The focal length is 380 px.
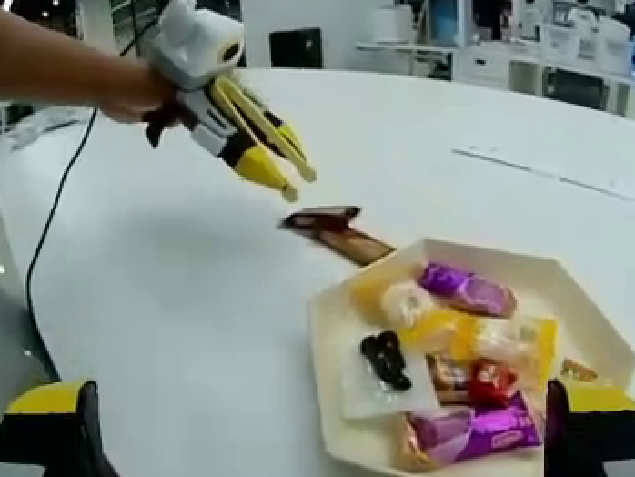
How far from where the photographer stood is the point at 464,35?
6.772 ft

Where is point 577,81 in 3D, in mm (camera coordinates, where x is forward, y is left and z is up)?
(2385, -2100, 1241)

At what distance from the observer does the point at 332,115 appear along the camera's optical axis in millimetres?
780

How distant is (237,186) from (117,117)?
0.189 metres

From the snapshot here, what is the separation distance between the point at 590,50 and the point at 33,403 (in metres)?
2.633

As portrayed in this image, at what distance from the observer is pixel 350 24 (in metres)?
2.710

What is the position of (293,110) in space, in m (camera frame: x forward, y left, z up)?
(0.848, 0.055, 0.294)

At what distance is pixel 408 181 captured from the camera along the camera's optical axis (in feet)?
1.567

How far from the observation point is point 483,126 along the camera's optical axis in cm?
67.9

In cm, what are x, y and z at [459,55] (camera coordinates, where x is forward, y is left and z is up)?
(215.2, -91.4, 117.0)

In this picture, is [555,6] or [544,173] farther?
[555,6]

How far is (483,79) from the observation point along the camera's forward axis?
214.0 cm

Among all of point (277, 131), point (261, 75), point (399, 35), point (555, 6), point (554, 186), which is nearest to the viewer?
point (277, 131)

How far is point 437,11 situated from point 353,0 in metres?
0.826

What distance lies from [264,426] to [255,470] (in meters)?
0.030

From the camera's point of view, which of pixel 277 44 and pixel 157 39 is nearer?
pixel 157 39

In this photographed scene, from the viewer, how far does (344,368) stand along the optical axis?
0.228m

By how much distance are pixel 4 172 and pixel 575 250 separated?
1112 mm

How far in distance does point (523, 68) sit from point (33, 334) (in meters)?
2.830

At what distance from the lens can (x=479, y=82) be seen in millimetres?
2165

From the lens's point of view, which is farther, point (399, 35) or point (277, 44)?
point (277, 44)

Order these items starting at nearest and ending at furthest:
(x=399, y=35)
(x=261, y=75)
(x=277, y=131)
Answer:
(x=277, y=131) → (x=261, y=75) → (x=399, y=35)

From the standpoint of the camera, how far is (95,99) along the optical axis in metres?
0.321
